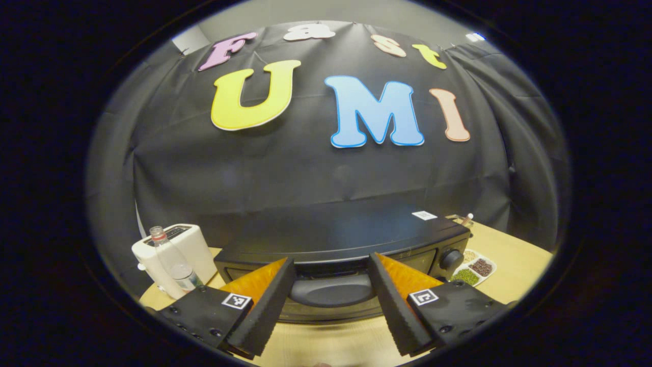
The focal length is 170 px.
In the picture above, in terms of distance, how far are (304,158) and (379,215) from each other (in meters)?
0.32

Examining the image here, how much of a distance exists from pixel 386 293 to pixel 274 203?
1.569 feet

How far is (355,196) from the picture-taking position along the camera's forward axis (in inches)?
20.76

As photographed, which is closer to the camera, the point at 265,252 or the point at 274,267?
the point at 274,267

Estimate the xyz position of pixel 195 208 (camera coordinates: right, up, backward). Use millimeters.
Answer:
(-498, -99, -472)

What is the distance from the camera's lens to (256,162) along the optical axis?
0.49 metres

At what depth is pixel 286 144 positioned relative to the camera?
49.8cm

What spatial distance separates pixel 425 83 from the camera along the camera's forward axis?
0.54 metres

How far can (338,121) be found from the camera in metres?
0.51

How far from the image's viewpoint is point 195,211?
473 mm

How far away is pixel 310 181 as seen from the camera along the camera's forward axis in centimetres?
51.4

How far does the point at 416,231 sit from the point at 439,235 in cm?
3.7

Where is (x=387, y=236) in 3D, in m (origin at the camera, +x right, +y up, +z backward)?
(0.082, -0.077, -0.196)

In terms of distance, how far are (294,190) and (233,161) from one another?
240 millimetres

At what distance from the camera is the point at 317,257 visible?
162 millimetres

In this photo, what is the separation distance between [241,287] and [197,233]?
1.236ft

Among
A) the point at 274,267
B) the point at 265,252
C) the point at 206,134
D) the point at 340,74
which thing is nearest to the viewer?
the point at 274,267

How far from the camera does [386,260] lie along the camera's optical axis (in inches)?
4.95

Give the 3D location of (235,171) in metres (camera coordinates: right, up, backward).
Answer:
(-0.303, 0.057, -0.486)

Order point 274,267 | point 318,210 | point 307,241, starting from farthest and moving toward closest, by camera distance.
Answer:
point 318,210 → point 307,241 → point 274,267

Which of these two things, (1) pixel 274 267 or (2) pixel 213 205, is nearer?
(1) pixel 274 267

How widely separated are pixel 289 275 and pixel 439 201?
26.16 inches

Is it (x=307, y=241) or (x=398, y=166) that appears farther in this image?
(x=398, y=166)
